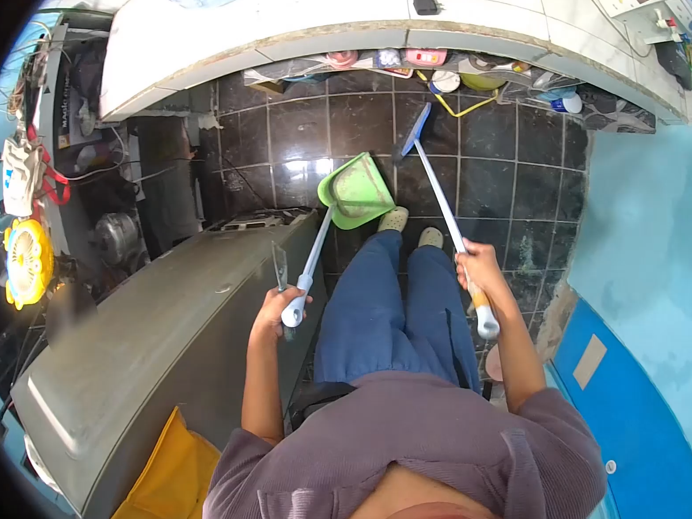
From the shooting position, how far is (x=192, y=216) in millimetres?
1254

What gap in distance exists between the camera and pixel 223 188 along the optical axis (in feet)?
4.388

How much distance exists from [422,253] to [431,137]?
54.0 centimetres

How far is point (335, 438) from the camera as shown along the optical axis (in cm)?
23.6

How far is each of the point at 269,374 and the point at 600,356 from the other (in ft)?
5.316

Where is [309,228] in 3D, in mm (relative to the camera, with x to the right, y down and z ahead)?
(-144, -121, 1076)

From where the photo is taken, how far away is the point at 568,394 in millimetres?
1131

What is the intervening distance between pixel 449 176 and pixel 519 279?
0.734m

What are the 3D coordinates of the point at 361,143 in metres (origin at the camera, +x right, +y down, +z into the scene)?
(0.061, -0.522, 1.152)

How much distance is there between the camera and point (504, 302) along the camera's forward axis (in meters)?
0.395

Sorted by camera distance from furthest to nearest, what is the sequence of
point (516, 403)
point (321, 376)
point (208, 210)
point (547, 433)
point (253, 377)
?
point (208, 210)
point (321, 376)
point (253, 377)
point (516, 403)
point (547, 433)

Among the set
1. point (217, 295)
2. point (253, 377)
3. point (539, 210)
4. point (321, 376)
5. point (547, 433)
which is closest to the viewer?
point (547, 433)

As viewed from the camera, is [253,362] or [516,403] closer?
[516,403]

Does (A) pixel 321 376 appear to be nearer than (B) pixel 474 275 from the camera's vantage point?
No

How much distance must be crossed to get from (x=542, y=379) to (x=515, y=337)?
3.85 inches

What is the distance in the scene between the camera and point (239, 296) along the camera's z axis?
0.573 meters

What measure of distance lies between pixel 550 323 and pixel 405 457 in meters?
1.769

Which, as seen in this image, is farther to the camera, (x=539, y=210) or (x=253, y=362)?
(x=539, y=210)

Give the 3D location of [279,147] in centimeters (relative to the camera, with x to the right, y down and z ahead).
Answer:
(-33.5, -53.9, 121.8)

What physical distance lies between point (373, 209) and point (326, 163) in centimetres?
198.7

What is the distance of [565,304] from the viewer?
1277mm

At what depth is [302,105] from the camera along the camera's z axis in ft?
3.676

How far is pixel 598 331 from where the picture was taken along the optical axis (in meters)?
0.964
